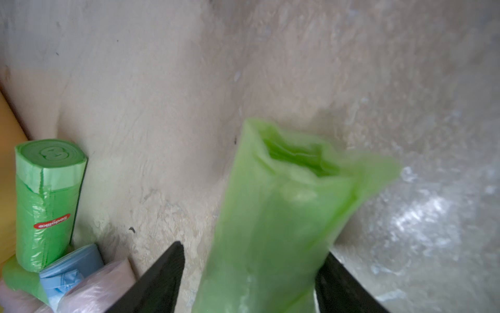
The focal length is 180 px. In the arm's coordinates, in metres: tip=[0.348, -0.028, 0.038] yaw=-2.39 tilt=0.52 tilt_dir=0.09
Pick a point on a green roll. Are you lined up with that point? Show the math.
Green roll: pixel (51, 161)
Where the gripper would land: (262, 232)
Gap right in the picture ≈ -0.195 m
Gap up in the picture ≈ 0.033 m
Picture right, in the arm's axes = (cos(yaw), sin(yaw)) = (cos(-2.39), sin(-2.39)) = (-0.731, -0.683)
Picture up, in the arm's axes = (-sin(yaw), cos(yaw)) = (0.683, -0.731)
Move = gap right * picture right + gap up * picture up = -0.195 * (-0.731, -0.683) + 0.033 * (0.683, -0.731) = (0.165, 0.109) m
Goal = tip + move = (0.348, -0.028) + (0.165, 0.109) = (0.513, 0.081) m
Distance to move = sqrt(0.165^2 + 0.109^2) = 0.198 m
Lined up (within 0.02 m)? 0.198 >= 0.02, so no
